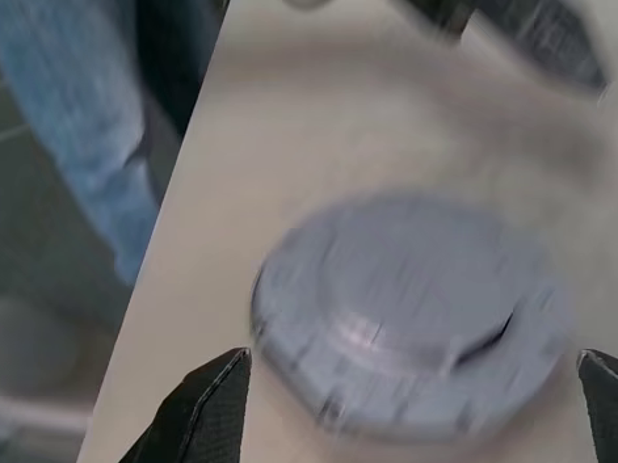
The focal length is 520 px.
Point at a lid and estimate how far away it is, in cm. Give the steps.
Location: (407, 311)
Edges: (251, 319), (567, 319)
Size in the image = 567 - 251 = 316 px
Actual size ≈ 8.8 cm
Depth = focal length * actual size / size in the image = 520 * 8.8 / 316 = 14.5 cm
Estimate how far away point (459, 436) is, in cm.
12.7
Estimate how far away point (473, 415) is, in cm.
12.7
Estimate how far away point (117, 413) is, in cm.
15.2
